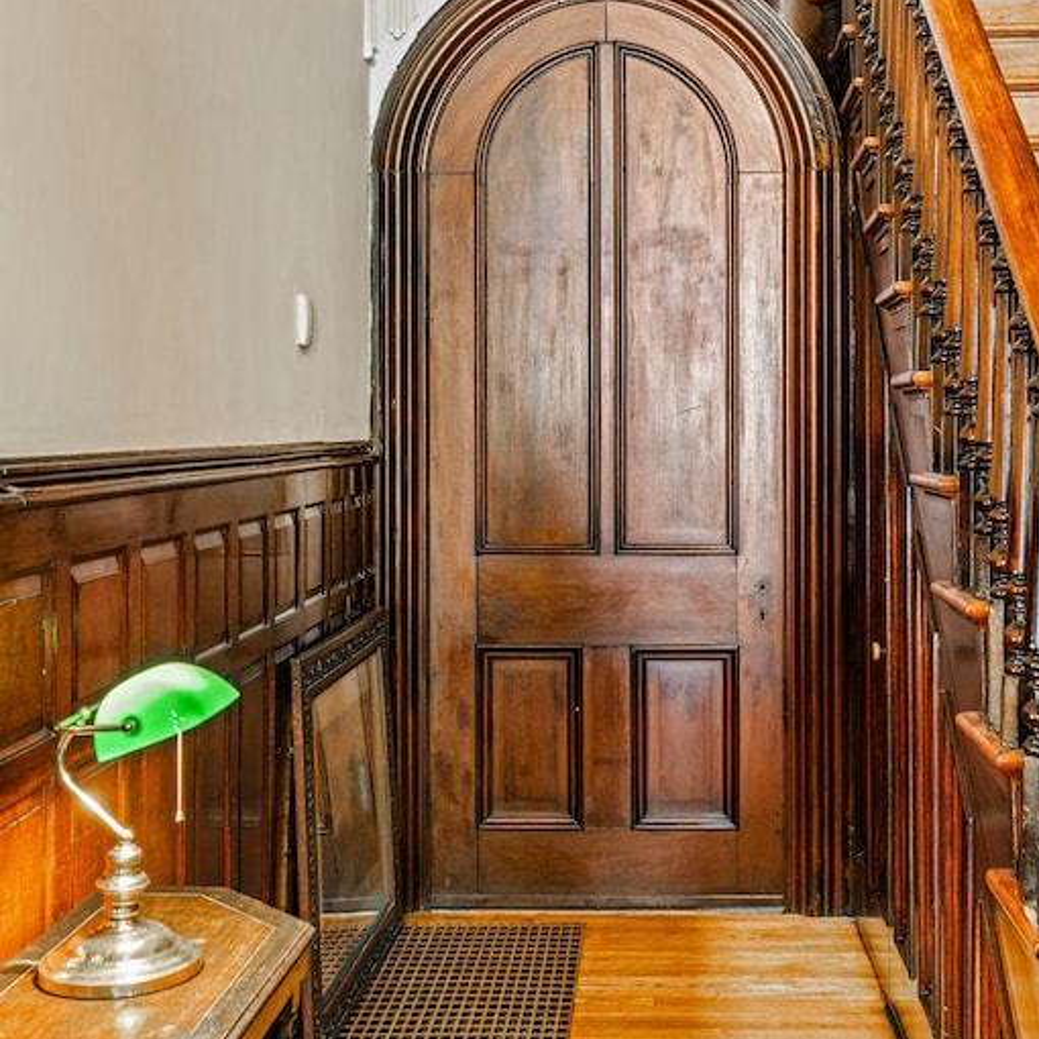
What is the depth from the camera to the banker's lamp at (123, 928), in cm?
169.3
